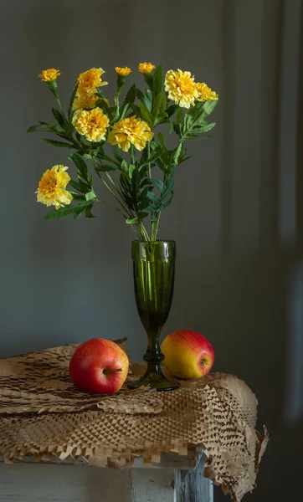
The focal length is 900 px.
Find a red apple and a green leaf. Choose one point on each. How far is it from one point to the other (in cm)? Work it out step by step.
Red apple: pixel (99, 366), depth ≈ 115.5 cm
Green leaf: pixel (68, 211), depth ≈ 115.6 cm
Gap across the image ≈ 20.3 cm
Depth gap = 115.6 - 115.5 = 0.1 cm
Straight-line distance = √(gap across the image² + depth gap²) = √(20.3² + 0.1²) = 20.3 cm
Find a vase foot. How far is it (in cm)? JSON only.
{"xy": [155, 382], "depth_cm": 120.4}
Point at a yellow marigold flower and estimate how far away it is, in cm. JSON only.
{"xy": [130, 134], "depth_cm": 112.7}
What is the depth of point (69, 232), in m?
1.494
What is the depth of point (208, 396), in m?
1.115
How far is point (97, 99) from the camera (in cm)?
115.8
